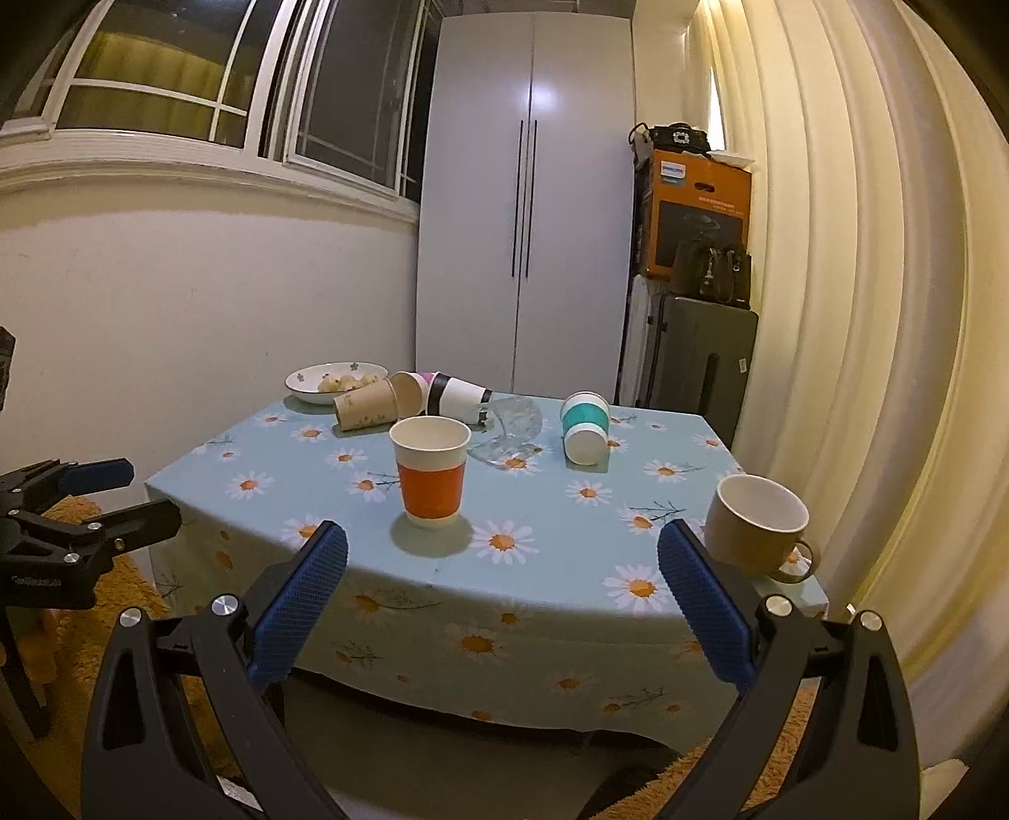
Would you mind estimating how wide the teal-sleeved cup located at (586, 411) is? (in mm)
61 millimeters.
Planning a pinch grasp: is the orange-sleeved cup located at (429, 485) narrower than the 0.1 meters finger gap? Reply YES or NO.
YES.
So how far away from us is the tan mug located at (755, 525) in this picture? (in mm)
257 millimeters.
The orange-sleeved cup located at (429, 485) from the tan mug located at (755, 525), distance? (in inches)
11.1 inches.
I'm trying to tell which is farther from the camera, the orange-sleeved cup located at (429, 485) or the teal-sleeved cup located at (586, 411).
The teal-sleeved cup.
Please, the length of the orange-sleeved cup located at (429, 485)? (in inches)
4.3 inches.
